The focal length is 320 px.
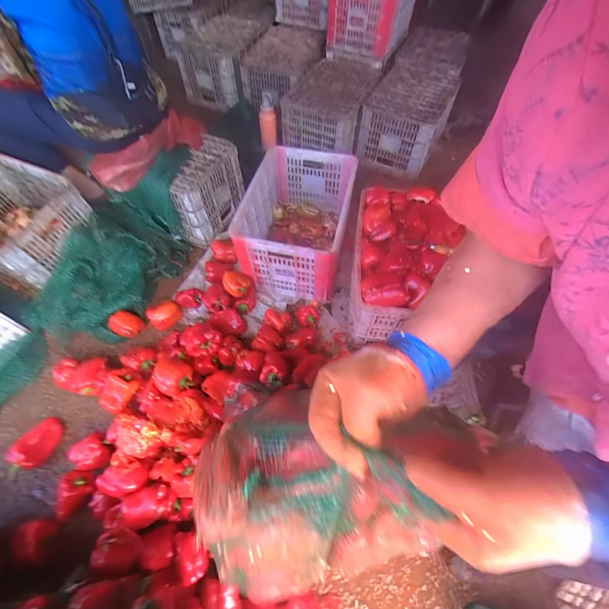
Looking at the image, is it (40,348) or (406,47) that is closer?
(40,348)

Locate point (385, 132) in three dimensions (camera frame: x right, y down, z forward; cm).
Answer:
(38.4, -81.9, 149.8)

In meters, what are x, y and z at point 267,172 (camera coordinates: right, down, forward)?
(-0.150, -0.535, 1.281)

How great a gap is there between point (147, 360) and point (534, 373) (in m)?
1.027

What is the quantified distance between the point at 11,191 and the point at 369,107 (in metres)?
1.550

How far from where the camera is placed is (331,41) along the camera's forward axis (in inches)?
71.06

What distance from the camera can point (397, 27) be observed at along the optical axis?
1743mm

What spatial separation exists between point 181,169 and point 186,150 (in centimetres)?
9.3

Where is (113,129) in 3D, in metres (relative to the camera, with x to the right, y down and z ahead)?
(-0.645, -0.589, 1.063)

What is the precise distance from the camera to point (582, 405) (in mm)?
416

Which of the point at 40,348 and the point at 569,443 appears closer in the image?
the point at 569,443

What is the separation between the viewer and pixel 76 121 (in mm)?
1020

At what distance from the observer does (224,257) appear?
1.249 metres

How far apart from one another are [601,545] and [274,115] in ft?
5.955

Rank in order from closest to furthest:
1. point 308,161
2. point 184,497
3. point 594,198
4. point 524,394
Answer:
point 594,198, point 184,497, point 524,394, point 308,161

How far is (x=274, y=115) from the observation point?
1.593 meters

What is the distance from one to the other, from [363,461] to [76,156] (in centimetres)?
146.0

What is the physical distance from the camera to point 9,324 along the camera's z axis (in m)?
1.013

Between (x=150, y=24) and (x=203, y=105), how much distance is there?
41.6 cm

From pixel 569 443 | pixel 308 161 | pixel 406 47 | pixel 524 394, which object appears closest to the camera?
pixel 569 443

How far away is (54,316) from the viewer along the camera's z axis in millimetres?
1065

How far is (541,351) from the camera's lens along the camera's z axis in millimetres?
475

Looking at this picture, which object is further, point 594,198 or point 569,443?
point 569,443
